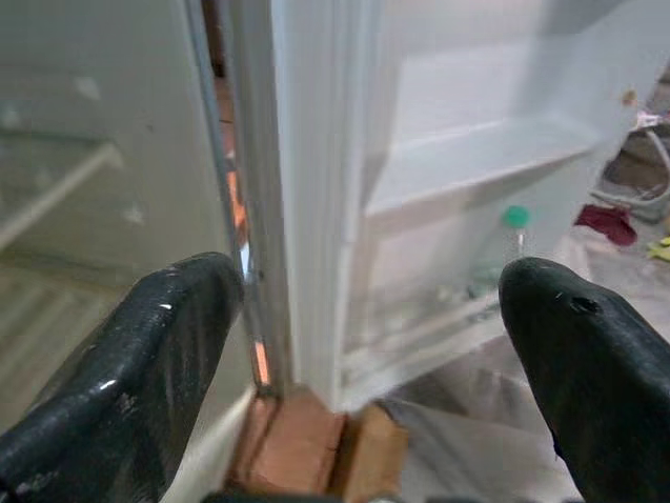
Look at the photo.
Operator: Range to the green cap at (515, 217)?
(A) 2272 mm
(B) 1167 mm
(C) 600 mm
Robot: (C) 600 mm
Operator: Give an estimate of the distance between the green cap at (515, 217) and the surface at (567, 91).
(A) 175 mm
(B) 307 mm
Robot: (A) 175 mm
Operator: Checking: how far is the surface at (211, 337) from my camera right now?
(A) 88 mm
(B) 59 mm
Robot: (A) 88 mm
